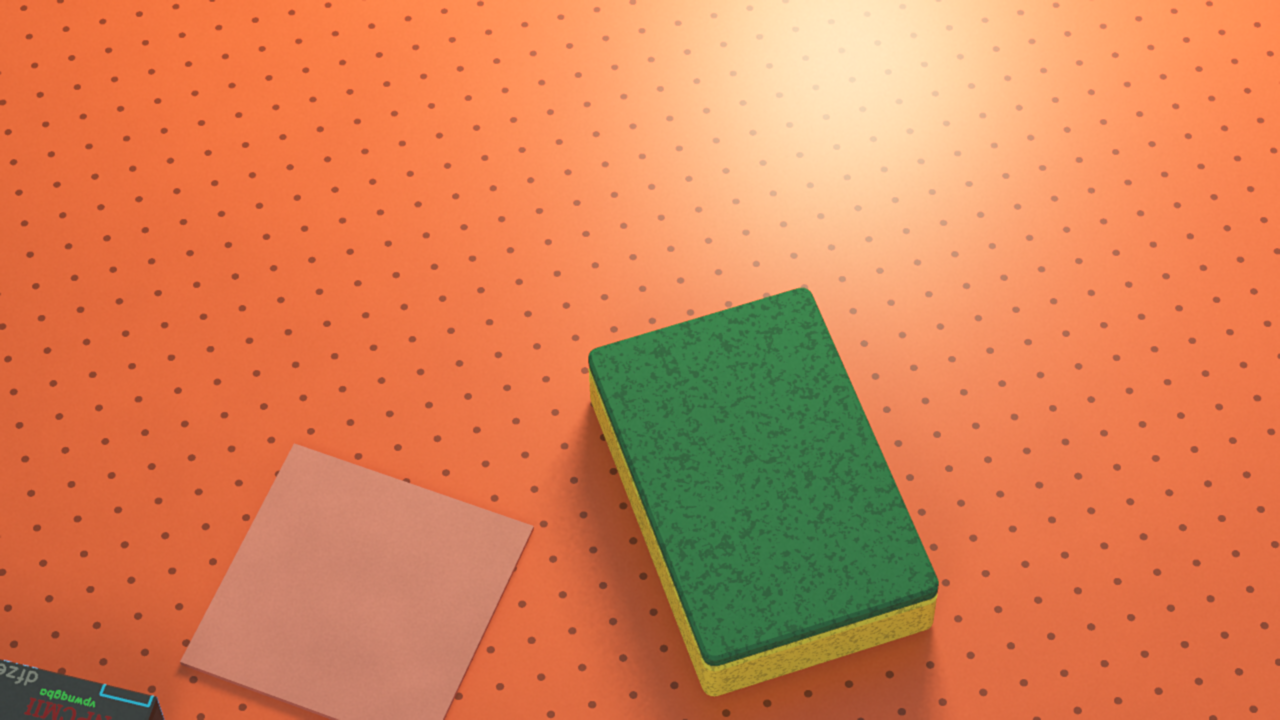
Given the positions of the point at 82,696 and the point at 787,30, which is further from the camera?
the point at 787,30

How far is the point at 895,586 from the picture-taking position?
901mm

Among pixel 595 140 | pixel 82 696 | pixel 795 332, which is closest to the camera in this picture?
pixel 82 696

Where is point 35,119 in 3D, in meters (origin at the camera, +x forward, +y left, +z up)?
(1.025, 0.197, 0.078)

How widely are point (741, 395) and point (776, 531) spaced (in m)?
0.047

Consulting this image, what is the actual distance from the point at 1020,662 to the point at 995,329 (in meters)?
0.115

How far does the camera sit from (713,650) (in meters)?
0.892

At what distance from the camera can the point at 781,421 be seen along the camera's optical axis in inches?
36.64

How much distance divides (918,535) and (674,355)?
3.67 inches

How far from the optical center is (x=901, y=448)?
95.6 cm

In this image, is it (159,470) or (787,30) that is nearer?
(159,470)

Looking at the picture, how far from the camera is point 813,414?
932 mm

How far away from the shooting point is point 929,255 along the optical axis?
0.992 meters

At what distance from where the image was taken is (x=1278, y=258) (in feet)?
3.248

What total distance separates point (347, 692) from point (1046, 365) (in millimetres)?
238

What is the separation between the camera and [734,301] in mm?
984

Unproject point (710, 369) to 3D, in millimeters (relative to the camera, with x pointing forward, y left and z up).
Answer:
(940, -21, -3)
